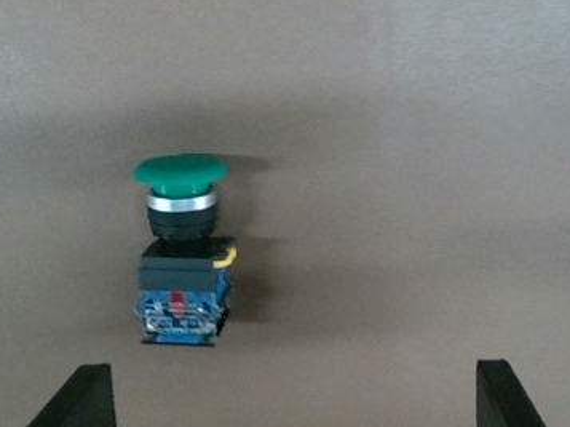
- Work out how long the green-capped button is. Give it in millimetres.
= 37
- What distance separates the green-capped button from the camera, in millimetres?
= 249
